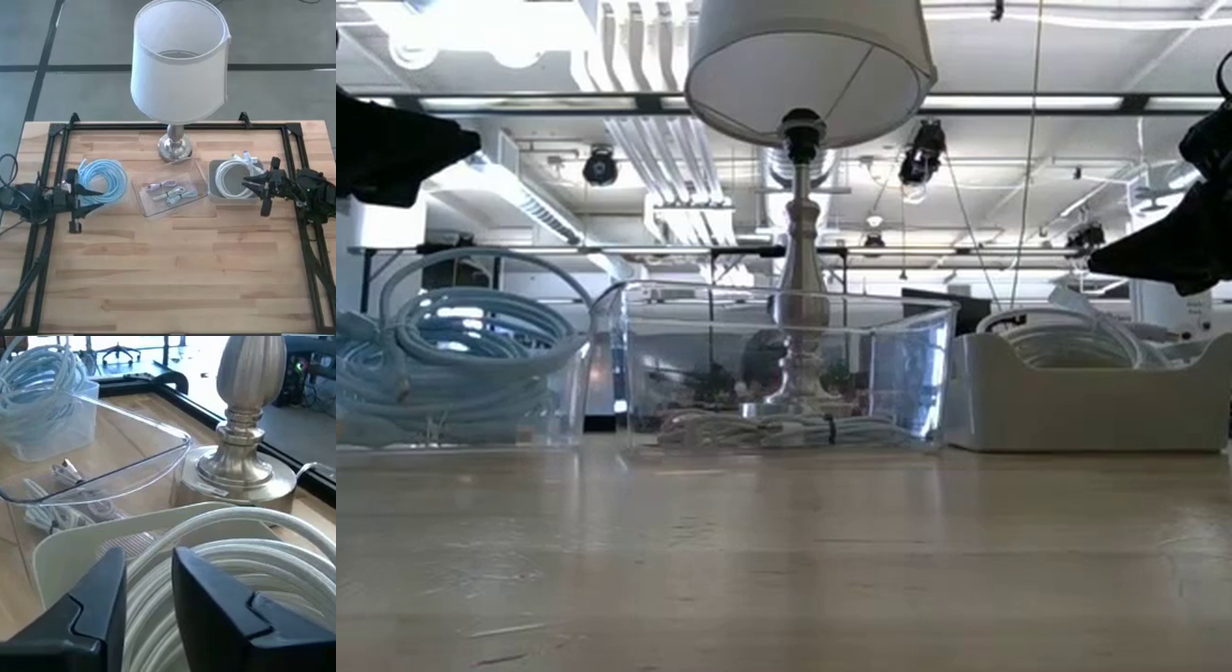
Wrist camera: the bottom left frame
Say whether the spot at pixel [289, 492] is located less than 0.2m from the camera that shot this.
No

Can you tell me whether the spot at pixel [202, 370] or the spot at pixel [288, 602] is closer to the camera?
The spot at pixel [288, 602]

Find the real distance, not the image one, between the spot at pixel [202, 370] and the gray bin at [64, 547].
Approximately 4.285m

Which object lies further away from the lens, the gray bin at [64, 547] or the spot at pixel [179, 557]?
The gray bin at [64, 547]

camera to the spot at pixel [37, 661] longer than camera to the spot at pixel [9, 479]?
No

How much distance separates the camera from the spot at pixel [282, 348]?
Approximately 0.327m

